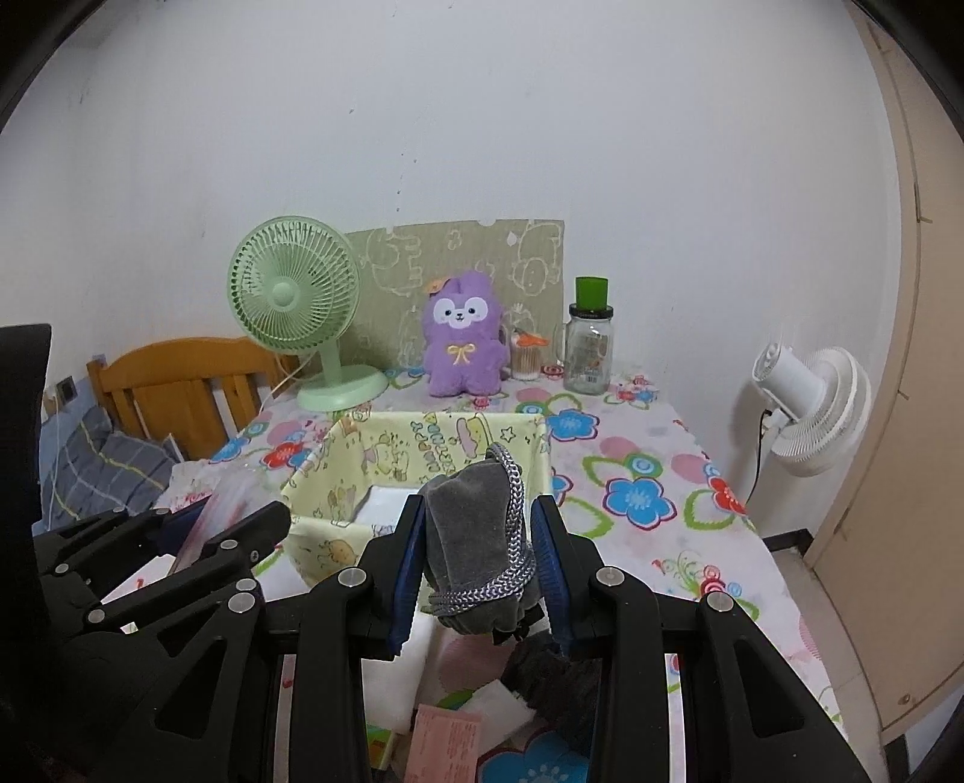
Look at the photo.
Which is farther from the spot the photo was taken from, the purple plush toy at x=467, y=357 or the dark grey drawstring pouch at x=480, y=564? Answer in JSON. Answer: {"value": "purple plush toy"}
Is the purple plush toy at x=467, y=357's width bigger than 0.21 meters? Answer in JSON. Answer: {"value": false}
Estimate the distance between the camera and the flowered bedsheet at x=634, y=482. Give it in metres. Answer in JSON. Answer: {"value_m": 0.383}
